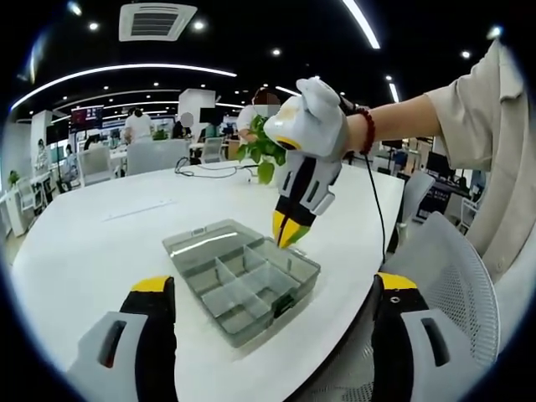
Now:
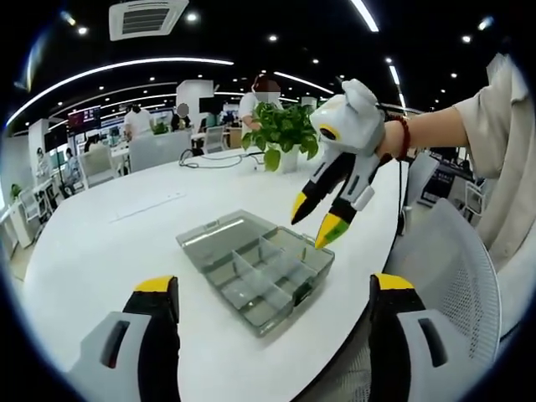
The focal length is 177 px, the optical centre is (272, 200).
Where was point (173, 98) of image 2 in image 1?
[175, 106]
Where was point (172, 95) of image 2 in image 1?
[175, 103]
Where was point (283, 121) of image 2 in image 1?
hidden
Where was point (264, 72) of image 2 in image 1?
[265, 86]
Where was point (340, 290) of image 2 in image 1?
[325, 303]
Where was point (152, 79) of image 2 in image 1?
[155, 84]
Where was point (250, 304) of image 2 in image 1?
[230, 312]
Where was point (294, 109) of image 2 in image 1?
hidden
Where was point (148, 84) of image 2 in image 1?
[152, 89]
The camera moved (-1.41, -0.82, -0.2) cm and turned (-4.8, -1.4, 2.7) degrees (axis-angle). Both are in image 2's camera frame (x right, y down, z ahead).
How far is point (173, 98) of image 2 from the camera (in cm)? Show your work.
Same point in image 1: (175, 106)
Lens distortion: too large to triangulate
Depth ≈ 462.4 cm
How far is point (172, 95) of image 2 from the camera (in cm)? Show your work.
Same point in image 1: (175, 103)
Lens distortion: too large to triangulate
Depth ≈ 456.0 cm
